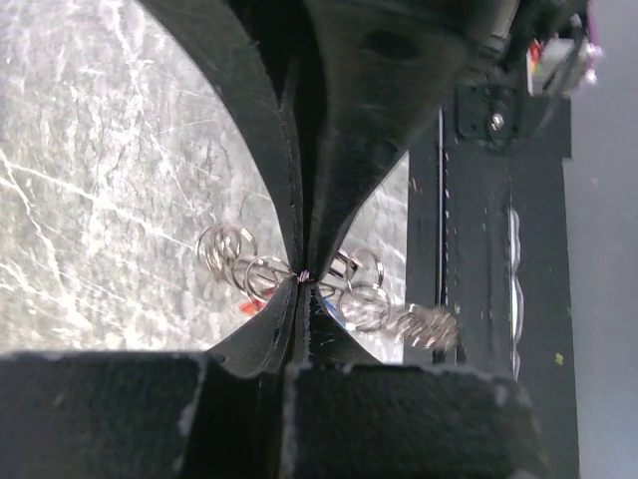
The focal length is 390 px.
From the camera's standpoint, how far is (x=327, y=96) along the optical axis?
7.0 centimetres

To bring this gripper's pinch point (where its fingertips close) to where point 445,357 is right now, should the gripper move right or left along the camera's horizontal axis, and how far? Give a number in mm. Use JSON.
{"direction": "right", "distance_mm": 124}

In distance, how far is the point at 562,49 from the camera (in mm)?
393

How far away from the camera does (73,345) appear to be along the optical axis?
0.37 m

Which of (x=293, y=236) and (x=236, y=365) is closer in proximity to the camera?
(x=236, y=365)

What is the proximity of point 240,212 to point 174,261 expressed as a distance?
0.08 m

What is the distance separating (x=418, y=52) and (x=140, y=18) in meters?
0.48

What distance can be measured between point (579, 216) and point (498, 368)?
166 mm

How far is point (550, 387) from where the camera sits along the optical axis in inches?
13.78

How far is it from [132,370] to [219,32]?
5.2cm

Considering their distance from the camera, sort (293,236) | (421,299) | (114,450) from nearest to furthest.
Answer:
1. (114,450)
2. (293,236)
3. (421,299)

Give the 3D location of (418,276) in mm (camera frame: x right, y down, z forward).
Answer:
(96, 33, 373)

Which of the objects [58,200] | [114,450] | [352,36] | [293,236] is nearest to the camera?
[114,450]

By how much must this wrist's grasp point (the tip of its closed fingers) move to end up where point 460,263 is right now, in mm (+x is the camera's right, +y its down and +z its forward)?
(142, 3, 222)

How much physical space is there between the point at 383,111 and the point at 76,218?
1.349 ft

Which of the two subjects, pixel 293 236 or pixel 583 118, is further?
pixel 583 118

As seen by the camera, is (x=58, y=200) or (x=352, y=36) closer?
(x=352, y=36)

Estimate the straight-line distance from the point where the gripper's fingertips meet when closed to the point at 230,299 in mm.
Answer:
240

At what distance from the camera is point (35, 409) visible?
31mm

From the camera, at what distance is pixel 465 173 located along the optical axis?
0.38 m

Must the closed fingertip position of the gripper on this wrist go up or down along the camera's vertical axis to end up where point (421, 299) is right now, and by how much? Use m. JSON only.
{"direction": "down", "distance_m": 0.037}

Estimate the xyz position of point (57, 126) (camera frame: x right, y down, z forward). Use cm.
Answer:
(-27.3, -12.1, 40.5)

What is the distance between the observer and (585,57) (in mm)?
391

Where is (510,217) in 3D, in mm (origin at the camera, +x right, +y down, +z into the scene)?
(186, -24, 374)

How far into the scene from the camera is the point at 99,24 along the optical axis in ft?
1.38

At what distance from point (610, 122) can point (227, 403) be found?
1.558 ft

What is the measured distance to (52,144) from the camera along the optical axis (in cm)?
40.2
